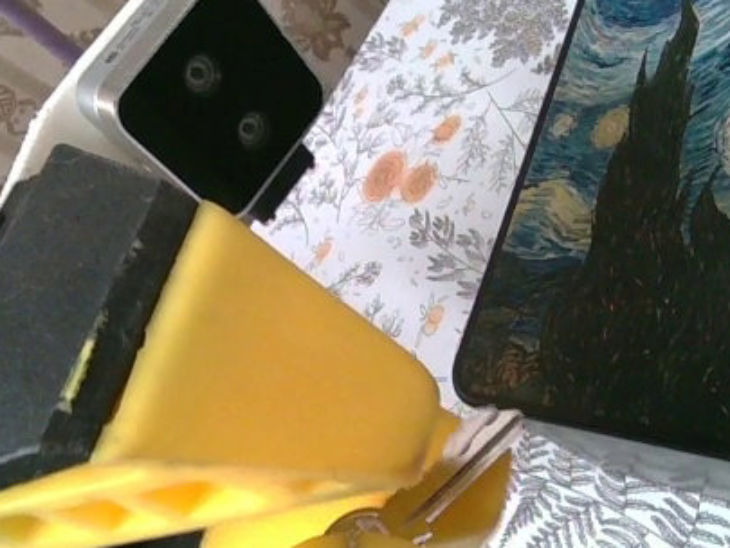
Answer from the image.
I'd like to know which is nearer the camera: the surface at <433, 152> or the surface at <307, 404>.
the surface at <307, 404>

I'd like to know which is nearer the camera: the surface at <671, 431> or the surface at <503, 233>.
the surface at <671, 431>

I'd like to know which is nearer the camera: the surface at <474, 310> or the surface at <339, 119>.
the surface at <474, 310>

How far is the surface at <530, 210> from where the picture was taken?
24.4 cm

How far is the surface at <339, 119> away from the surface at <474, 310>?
36.6 cm

